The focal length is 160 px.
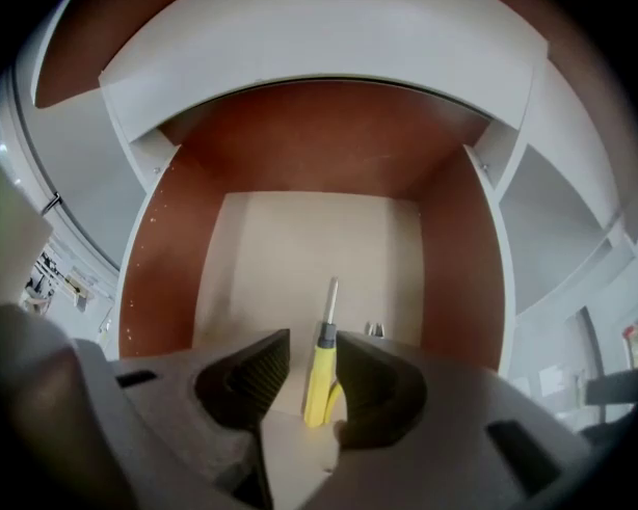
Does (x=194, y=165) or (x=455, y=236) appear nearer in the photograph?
(x=455, y=236)

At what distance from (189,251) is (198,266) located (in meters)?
0.025

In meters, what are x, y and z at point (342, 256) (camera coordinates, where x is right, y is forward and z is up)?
(0.026, 0.176, -0.001)

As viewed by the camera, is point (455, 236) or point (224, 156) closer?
point (455, 236)

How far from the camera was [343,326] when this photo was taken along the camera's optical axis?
0.157 meters

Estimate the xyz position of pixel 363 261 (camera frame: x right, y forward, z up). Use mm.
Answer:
(50, 173, -7)

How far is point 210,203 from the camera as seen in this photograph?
0.598 feet

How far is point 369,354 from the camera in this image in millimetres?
64

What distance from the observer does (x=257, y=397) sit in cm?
6.3

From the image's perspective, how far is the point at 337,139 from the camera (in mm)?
123

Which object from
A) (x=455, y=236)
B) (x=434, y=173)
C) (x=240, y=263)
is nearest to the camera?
(x=455, y=236)

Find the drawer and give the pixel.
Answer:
[167, 261]

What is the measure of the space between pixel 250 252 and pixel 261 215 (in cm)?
5.2

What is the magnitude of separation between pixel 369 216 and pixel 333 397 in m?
0.214

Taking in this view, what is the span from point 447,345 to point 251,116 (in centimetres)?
24.8

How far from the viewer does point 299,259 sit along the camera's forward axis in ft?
0.587

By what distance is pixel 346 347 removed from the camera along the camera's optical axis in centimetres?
8.5

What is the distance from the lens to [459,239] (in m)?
0.102
